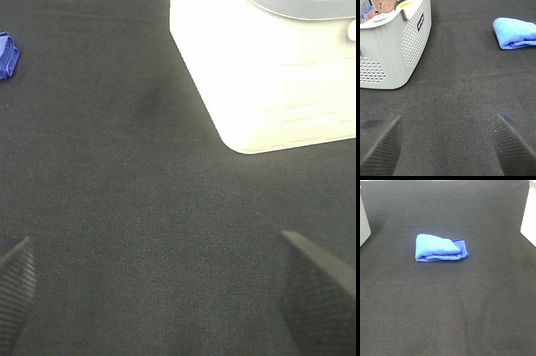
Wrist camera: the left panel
forward gripper travel left to the white container at pixel (x=285, y=70): 9.3 inches
the white container at pixel (x=285, y=70) L/R of the fingertips: Right
